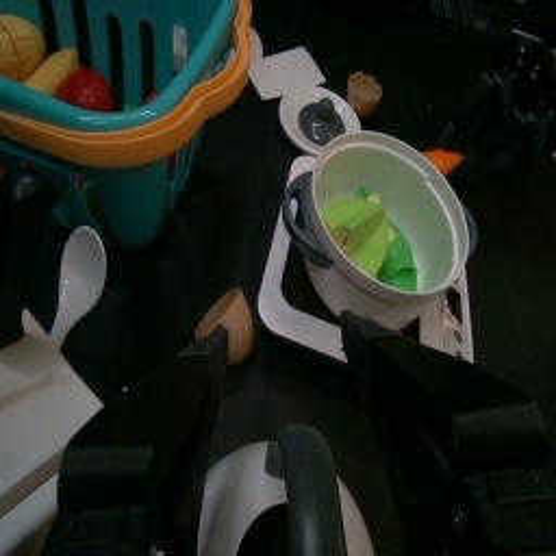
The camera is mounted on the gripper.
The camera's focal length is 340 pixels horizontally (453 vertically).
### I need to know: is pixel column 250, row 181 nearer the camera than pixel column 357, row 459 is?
No.

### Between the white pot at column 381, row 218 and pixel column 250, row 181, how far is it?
0.147 metres.

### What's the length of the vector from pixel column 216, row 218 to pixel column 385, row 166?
0.166 metres.

